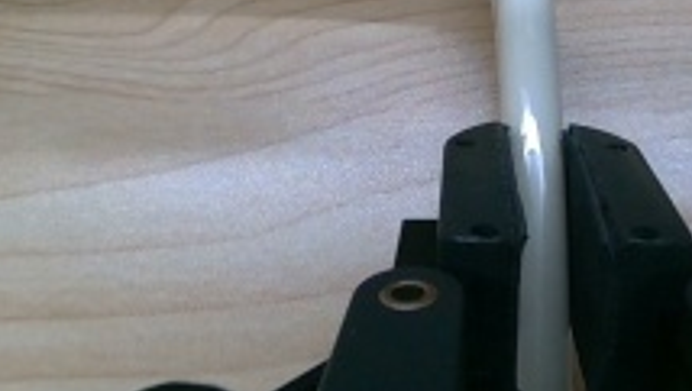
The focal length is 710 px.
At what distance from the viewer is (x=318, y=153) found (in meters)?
0.134

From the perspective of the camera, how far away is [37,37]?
154mm

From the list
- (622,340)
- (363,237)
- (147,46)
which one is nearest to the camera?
(622,340)

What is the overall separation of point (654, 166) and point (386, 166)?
49 millimetres

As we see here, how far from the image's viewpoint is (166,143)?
14.0cm

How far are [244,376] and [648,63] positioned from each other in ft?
0.304

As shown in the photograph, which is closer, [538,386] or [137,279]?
[538,386]

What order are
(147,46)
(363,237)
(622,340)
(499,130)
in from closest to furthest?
(622,340), (499,130), (363,237), (147,46)

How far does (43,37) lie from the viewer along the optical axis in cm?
15.4

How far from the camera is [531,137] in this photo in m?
0.094

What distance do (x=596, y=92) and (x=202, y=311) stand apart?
8.1 cm

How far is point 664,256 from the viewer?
69 mm

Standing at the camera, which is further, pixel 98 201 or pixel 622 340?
pixel 98 201

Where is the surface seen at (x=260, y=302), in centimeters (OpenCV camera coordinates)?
(-1.4, 1.8, 12.6)

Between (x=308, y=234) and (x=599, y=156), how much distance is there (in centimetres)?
5.8

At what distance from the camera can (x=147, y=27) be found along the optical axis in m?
0.150

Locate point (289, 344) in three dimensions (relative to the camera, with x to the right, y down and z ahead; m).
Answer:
(-0.009, 0.024, 0.123)

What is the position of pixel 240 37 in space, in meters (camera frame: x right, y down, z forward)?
(-0.021, -0.032, 0.146)

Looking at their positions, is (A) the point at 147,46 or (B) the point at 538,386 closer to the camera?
(B) the point at 538,386

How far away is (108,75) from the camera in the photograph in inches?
5.81

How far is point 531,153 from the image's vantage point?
9.3 centimetres

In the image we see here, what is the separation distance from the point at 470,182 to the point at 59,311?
0.082 metres

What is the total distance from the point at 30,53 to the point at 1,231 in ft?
0.123
